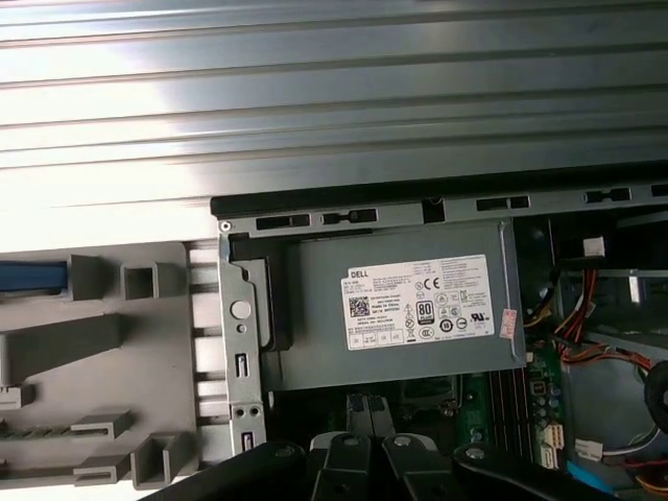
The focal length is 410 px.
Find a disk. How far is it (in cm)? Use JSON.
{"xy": [29, 276], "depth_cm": 29.2}
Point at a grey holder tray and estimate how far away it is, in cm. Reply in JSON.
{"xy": [157, 365], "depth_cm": 36.4}
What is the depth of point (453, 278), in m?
0.218
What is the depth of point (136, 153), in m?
0.375
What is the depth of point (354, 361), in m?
0.216
